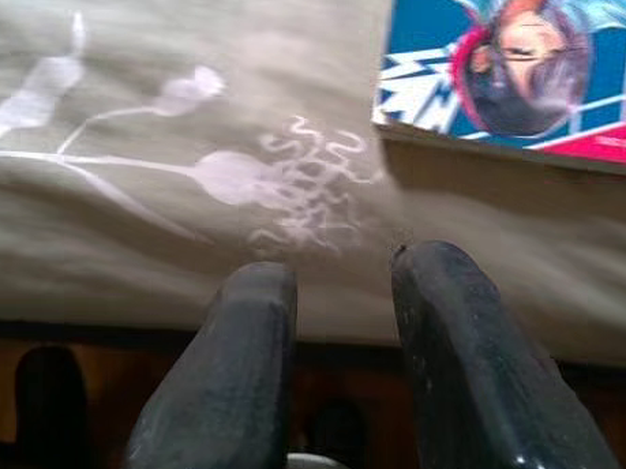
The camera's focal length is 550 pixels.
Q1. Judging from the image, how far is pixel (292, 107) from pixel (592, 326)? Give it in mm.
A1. A straight line from pixel (292, 107) to pixel (592, 326) would be 162mm long.

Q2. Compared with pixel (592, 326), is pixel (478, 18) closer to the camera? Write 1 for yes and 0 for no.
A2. 1

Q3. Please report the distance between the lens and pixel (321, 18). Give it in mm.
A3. Pixel (321, 18) appears at a camera distance of 224mm.

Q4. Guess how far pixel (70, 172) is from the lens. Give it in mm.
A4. The estimated depth of pixel (70, 172) from the camera is 232mm.

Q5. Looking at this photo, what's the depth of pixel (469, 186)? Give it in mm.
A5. Pixel (469, 186) appears at a camera distance of 221mm.

